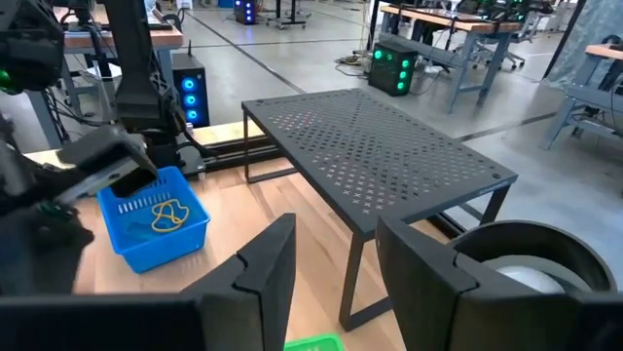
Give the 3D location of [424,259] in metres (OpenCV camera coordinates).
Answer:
(0.027, 0.020, 0.073)

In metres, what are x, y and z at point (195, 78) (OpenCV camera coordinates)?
(-0.818, -0.672, 2.246)

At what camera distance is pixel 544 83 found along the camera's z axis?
4.219 metres

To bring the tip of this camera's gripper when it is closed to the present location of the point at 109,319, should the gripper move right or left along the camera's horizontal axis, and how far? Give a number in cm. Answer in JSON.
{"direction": "left", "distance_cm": 3.3}

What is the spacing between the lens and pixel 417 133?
0.446m

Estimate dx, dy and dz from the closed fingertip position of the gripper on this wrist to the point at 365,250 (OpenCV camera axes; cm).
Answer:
(7.0, 9.4, 35.3)

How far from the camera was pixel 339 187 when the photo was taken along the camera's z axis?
1.065ft

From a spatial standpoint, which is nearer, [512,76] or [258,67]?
[258,67]

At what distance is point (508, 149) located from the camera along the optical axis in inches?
100.39

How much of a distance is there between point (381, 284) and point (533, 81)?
5.069 metres

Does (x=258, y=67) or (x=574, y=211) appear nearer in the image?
(x=574, y=211)

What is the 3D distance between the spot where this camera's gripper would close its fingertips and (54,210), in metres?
0.176

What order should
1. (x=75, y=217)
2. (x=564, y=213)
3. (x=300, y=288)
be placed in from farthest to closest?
(x=564, y=213), (x=300, y=288), (x=75, y=217)

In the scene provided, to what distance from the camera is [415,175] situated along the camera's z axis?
0.353 meters

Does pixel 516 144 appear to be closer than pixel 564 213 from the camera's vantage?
No

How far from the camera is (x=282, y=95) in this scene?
3.120 m

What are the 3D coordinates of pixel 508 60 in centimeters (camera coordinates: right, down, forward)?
(309.1, -174.4, 488.9)

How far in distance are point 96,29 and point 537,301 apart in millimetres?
1777

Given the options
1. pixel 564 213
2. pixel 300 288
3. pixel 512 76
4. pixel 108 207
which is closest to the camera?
pixel 300 288

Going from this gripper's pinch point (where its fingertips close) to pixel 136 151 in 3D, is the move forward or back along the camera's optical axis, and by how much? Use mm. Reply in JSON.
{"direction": "forward", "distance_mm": 94}

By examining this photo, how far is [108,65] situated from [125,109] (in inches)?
103.58

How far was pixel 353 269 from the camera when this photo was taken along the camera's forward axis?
305mm

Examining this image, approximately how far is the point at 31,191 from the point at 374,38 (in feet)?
14.160

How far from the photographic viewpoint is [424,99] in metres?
3.355

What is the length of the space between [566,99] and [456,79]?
87.2cm

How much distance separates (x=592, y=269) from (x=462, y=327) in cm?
21.7

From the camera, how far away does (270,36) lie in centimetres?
509.9
